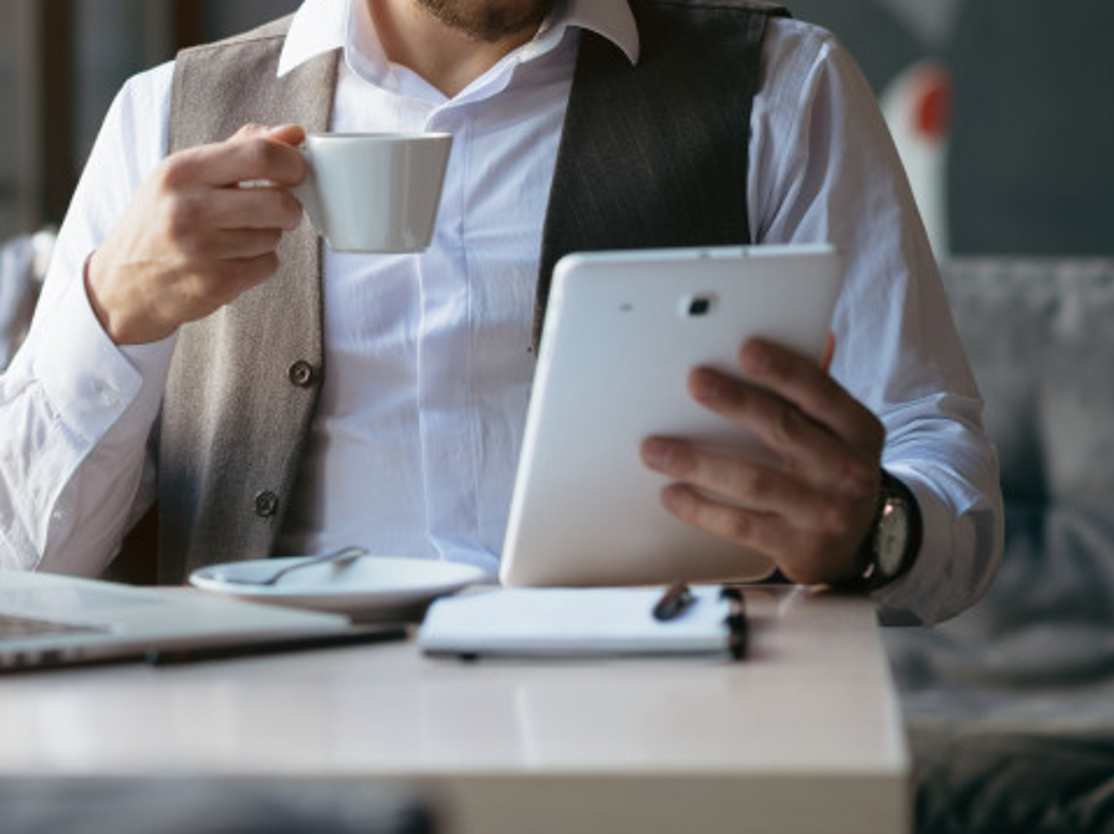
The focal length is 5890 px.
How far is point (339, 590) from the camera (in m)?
2.94
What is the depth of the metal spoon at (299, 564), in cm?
298.9
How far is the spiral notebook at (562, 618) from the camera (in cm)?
282.1
